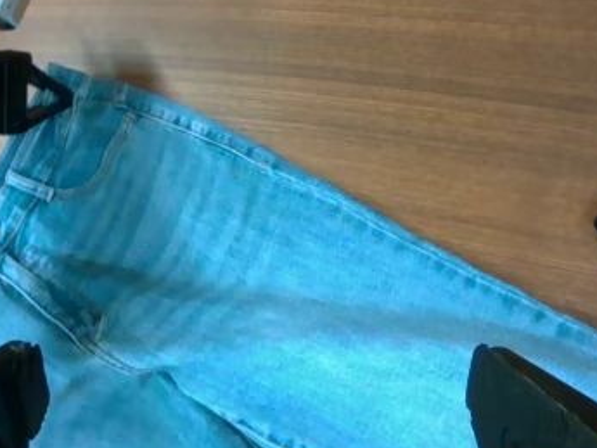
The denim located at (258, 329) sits 34.6 centimetres from the gripper's fingertips.
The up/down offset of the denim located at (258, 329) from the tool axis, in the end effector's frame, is 22.1 centimetres down.
